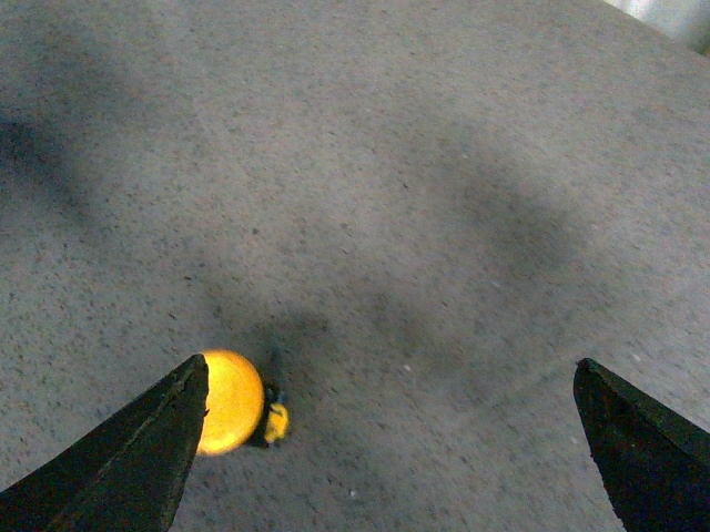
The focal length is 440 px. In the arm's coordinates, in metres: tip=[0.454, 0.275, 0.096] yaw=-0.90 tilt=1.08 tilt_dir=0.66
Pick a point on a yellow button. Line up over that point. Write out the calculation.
Yellow button: pixel (235, 398)
Going straight down, the gripper lands at: (362, 467)
Gap right in the picture ≈ -0.051 m
Gap up in the picture ≈ 0.014 m
Picture right, in the arm's axes = (cos(yaw), sin(yaw)) = (cos(-0.90), sin(-0.90)) = (0.622, -0.783)
Picture up, in the arm's axes = (-sin(yaw), cos(yaw)) = (0.783, 0.622)
Move = gap right * picture right + gap up * picture up = -0.051 * (0.622, -0.783) + 0.014 * (0.783, 0.622) = (-0.021, 0.049) m
Goal = tip + move = (0.454, 0.275) + (-0.021, 0.049) = (0.433, 0.324) m
Distance to move = sqrt((-0.021)^2 + 0.049^2) = 0.053 m
Lined up before the move (within 0.02 m)? 0.053 >= 0.02, so no
